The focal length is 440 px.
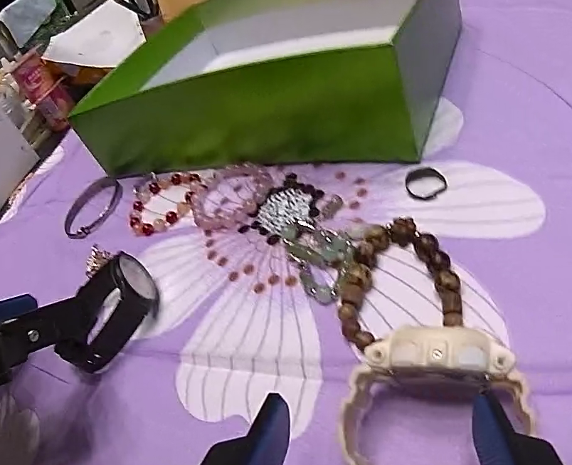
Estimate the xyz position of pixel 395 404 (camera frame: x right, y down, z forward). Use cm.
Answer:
(4.0, 6.4, 15.2)

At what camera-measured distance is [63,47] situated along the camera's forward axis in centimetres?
55.5

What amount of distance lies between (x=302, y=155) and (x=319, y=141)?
0.061 ft

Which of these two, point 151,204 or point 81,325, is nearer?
point 81,325

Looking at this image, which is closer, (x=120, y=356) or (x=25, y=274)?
(x=120, y=356)

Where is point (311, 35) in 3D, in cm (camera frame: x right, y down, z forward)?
(1.8, -20.0, 41.6)

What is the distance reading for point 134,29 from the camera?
55.2 cm

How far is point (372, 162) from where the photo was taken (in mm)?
251

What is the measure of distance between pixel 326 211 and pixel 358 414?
11.6 cm

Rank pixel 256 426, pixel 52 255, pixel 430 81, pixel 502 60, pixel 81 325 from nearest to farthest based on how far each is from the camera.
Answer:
pixel 256 426 < pixel 81 325 < pixel 430 81 < pixel 502 60 < pixel 52 255

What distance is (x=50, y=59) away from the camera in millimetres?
463

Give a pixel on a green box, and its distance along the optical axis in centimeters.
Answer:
[260, 127], 26.1 centimeters

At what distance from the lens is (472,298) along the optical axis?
0.552 ft

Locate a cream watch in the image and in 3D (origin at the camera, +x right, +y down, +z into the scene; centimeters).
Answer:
[430,359], at (4.2, 3.7, 12.0)

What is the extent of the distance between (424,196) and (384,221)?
0.082ft

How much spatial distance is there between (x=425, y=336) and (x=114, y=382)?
17.3cm

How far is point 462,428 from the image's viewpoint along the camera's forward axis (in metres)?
0.135

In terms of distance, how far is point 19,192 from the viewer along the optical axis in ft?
1.591

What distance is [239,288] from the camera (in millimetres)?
225
